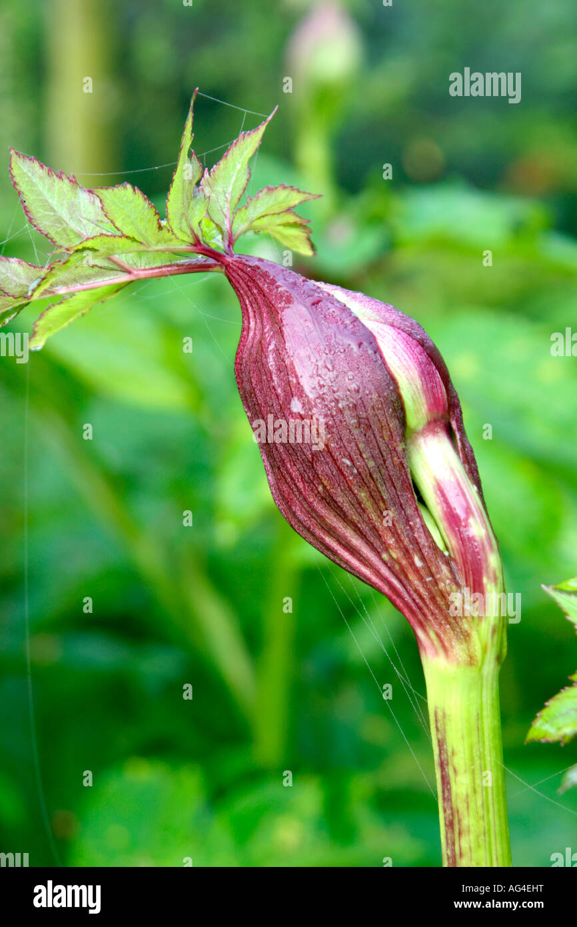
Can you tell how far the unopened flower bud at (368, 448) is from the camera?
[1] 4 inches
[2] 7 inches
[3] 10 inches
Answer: [3] 10 inches
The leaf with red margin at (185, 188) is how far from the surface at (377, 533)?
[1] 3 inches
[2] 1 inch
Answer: [1] 3 inches
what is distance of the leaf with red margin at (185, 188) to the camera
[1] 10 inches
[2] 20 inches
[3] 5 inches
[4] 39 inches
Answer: [1] 10 inches
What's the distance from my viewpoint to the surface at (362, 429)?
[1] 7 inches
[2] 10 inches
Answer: [2] 10 inches
